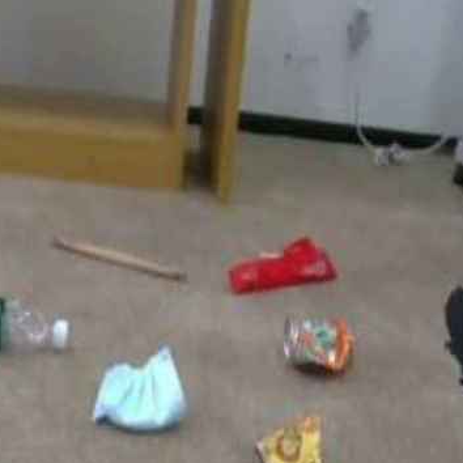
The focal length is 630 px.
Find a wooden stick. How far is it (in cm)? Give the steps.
Position in the image: (81, 249)
Opposite edges: (54, 240), (185, 276)
Span in the image = sqrt((185 - 54)^2 + (276 - 240)^2) = 136 px
Physical span ≈ 25.4 cm
Distance from the camera = focal length * physical span / span in the image = 630 * 25.4 / 136 = 117.7 cm
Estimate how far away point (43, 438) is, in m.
0.755
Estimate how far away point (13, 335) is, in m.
0.895
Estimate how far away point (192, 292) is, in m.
1.113
